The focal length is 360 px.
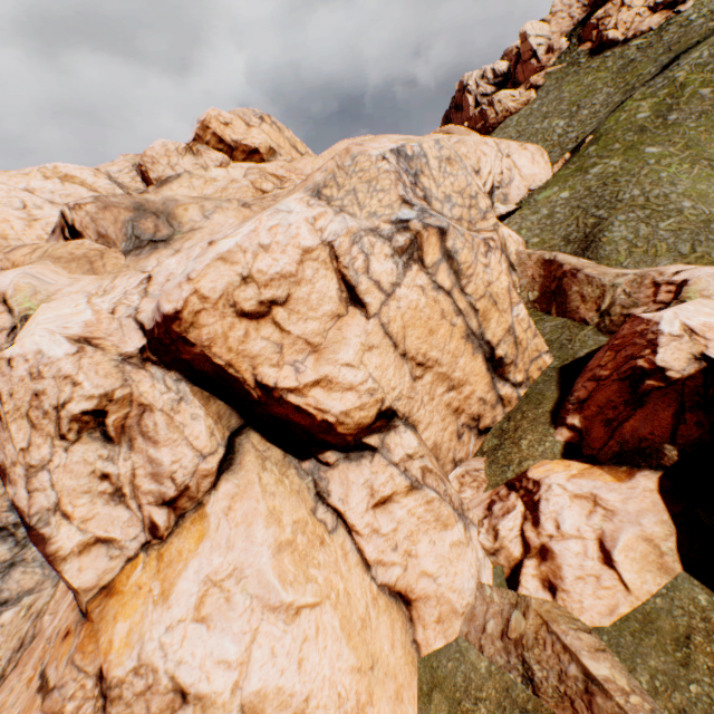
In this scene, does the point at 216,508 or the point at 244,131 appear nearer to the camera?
the point at 216,508

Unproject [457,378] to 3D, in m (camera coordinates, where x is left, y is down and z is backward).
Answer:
(-4.81, 1.04, -17.00)

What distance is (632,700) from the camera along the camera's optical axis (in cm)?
930

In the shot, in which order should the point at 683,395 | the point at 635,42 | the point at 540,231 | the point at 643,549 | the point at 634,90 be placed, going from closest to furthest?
1. the point at 643,549
2. the point at 683,395
3. the point at 540,231
4. the point at 634,90
5. the point at 635,42

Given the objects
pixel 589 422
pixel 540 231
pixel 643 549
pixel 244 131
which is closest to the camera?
pixel 643 549

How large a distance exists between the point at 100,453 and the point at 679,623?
759 inches

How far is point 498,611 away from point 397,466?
5786 mm

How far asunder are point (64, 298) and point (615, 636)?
991 inches

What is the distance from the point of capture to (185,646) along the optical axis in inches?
401

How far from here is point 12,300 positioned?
16.4 metres

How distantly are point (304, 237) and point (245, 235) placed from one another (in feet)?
7.99

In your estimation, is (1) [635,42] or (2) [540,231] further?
(1) [635,42]

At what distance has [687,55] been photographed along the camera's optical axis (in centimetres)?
3844

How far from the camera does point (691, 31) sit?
47156 mm

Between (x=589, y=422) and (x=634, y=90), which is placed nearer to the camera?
(x=589, y=422)

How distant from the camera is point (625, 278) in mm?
21219

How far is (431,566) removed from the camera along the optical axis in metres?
13.3

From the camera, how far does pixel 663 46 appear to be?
49344 mm

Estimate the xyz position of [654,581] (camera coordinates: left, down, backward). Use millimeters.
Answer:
(-9584, 7246, -11508)

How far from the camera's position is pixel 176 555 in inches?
482

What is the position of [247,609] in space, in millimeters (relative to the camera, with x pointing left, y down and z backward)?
(3372, 7753, -10953)

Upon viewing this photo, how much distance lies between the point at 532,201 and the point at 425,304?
26.4m

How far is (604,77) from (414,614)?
244 ft
